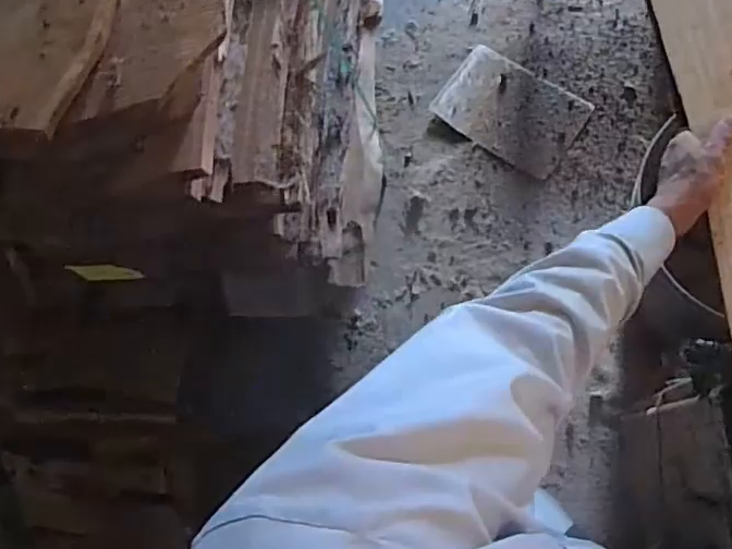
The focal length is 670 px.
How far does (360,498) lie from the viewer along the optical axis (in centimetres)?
23.2

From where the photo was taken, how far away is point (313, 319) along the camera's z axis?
5.490ft

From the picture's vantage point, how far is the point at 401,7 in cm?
189.0

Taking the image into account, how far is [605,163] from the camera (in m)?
1.640

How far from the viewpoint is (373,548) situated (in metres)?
0.212

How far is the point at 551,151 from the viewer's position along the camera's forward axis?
1.647 metres

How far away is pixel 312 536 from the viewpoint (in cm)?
21.1
